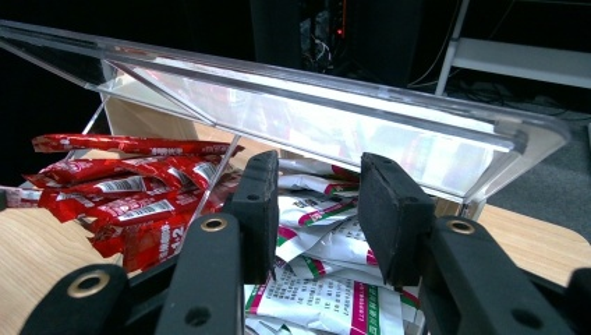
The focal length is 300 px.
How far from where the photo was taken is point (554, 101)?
1.69 m

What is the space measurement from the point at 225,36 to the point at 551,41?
1.51 meters

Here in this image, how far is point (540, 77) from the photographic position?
1.43 meters

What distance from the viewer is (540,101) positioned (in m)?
1.72

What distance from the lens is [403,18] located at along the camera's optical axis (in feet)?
4.69

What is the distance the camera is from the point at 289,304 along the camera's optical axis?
0.472 ft

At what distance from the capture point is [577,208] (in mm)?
1173

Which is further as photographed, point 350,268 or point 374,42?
point 374,42

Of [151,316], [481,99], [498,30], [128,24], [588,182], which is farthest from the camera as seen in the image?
[481,99]

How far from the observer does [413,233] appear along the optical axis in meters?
0.07

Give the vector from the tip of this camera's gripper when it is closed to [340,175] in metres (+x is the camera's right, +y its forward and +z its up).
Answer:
(0.018, 0.066, 0.002)

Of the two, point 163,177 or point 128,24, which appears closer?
point 163,177

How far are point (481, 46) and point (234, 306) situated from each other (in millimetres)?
1827

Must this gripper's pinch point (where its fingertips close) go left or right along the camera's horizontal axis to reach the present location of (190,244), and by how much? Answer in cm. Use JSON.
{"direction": "left", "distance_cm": 3.1}

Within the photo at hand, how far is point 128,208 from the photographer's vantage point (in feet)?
0.56

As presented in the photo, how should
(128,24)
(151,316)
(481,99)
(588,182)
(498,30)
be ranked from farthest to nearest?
(481,99)
(498,30)
(588,182)
(128,24)
(151,316)

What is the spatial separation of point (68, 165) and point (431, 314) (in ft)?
0.73

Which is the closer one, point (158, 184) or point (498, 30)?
point (158, 184)

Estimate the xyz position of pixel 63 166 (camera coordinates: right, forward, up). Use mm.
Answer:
(-150, 194, 0)

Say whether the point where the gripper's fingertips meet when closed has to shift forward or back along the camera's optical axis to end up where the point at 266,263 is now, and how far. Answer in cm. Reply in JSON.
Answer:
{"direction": "back", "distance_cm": 3.6}

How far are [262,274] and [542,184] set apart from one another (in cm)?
160.0

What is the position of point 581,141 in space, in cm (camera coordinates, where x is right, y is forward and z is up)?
(138.7, 145.6, 12.3)

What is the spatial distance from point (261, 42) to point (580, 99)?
1724 millimetres

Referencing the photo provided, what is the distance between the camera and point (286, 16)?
4.280ft

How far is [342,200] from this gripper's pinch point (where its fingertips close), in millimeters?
66

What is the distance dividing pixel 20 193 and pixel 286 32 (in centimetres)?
124.5

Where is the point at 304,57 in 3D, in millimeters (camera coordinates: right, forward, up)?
(54, 1710, 617)
